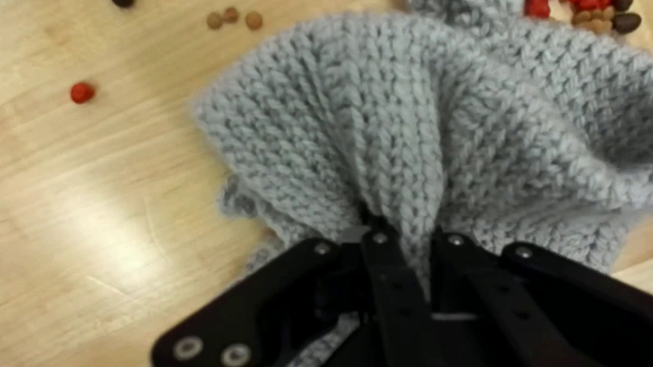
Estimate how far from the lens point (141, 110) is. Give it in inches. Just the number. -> 6.0
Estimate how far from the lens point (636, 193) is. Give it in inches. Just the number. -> 5.0
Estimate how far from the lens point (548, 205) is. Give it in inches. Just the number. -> 5.3
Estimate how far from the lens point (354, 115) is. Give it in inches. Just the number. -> 5.0
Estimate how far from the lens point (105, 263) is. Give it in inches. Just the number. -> 6.8
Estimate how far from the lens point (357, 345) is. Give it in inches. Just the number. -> 3.4
